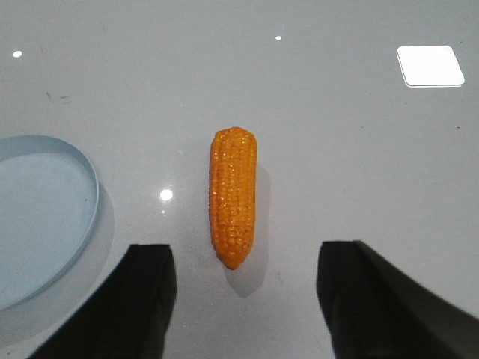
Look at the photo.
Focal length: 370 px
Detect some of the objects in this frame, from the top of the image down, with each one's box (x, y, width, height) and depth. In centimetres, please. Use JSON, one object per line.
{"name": "orange corn cob", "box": [209, 127, 48, 142], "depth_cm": 33.5}
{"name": "light blue plate", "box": [0, 135, 99, 174], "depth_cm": 37.2}

